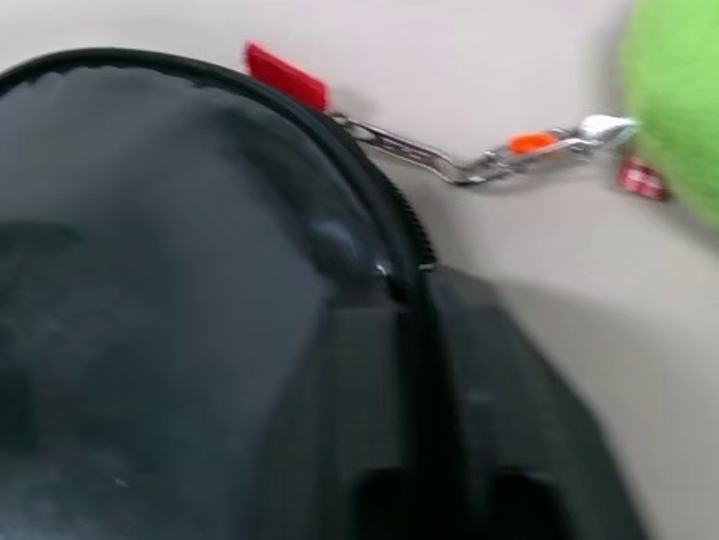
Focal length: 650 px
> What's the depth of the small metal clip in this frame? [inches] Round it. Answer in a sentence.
The picture puts the small metal clip at a depth of 5 inches.
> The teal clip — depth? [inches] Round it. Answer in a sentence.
I don't see any teal clip in this image.
